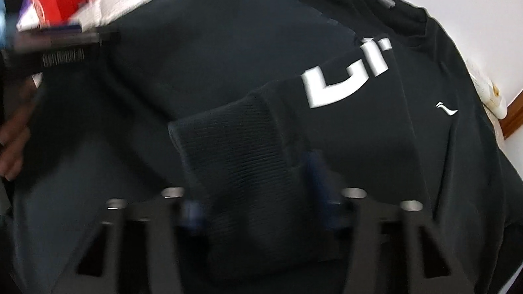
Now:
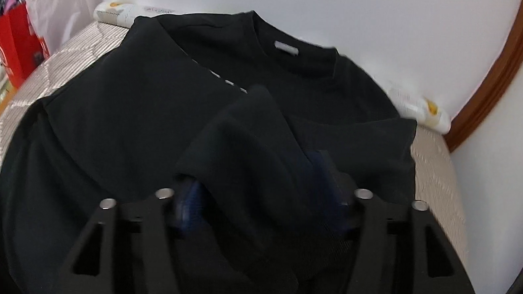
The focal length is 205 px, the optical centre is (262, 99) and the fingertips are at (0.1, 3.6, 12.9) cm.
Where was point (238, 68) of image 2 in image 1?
[333, 10]
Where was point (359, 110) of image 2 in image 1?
[443, 76]
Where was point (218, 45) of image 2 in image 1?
out of view
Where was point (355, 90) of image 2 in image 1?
[440, 55]
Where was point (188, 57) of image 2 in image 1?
out of view
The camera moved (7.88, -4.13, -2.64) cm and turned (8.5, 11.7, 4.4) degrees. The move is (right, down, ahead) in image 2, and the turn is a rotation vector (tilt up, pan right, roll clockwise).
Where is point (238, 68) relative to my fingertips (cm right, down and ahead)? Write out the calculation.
Same point in image 1: (333, 10)
Lens distortion: too large to triangulate
Depth by eye ~ 30.4 cm
Right of the camera = (x - centre x) * depth / focal length = (238 - 262) * 30.4 / 205 = -3.6 cm
Down from the camera = (y - centre y) * depth / focal length = (68 - 99) * 30.4 / 205 = -4.6 cm
Offset = (right, down, depth) - fingertips = (-3.6, -4.6, 30.4) - (0.1, 3.6, 12.9) = (-3.7, -8.2, 17.5) cm
Between the fingers? no
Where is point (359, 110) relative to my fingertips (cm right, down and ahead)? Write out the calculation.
Same point in image 1: (443, 76)
Lens distortion: too large to triangulate
Depth by eye ~ 30.5 cm
Right of the camera ~ 15.7 cm
Down from the camera ~ 1.9 cm
Offset = (right, down, depth) - fingertips = (15.7, 1.9, 30.5) - (0.1, 3.6, 12.9) = (15.6, -1.7, 17.6) cm
Between the fingers? no
